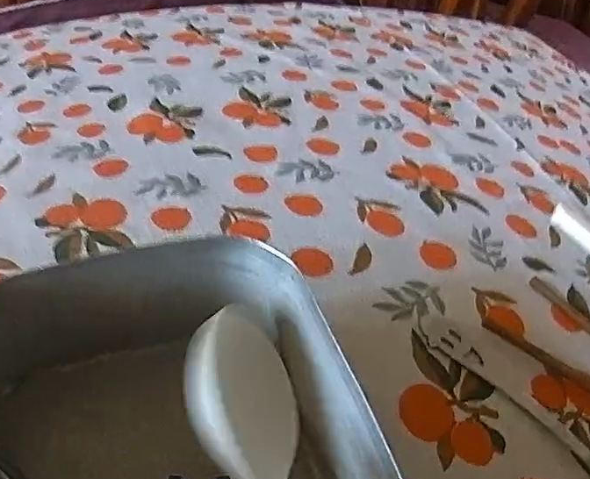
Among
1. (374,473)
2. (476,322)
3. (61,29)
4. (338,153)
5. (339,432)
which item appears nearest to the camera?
(374,473)

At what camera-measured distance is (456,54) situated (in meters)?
0.550

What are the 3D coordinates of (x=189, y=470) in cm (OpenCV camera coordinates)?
(-3.6, 7.9, 17.1)

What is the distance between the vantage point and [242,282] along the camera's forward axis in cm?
19.2

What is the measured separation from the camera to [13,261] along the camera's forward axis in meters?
0.240

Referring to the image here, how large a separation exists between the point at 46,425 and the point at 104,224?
12.1cm

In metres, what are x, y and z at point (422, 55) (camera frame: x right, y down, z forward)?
(0.134, -0.192, 0.524)

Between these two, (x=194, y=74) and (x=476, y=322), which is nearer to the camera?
(x=476, y=322)

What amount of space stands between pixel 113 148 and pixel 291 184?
113 mm

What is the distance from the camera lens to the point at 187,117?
36.1 centimetres

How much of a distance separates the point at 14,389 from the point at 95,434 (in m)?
0.037

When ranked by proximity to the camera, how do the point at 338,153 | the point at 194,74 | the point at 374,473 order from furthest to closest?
the point at 194,74 > the point at 338,153 > the point at 374,473

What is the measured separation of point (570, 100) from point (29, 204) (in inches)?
20.76

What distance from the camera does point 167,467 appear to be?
0.561 feet

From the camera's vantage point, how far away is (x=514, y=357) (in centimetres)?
23.5

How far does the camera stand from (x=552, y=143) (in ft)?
1.387

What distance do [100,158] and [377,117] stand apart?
0.651 ft

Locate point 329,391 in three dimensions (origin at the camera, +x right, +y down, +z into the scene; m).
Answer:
(0.011, 0.047, 0.164)

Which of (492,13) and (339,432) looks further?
(492,13)

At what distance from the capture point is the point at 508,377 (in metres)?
0.226

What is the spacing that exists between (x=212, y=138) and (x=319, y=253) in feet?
0.398

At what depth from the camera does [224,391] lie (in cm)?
15.6

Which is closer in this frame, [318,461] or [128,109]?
[318,461]
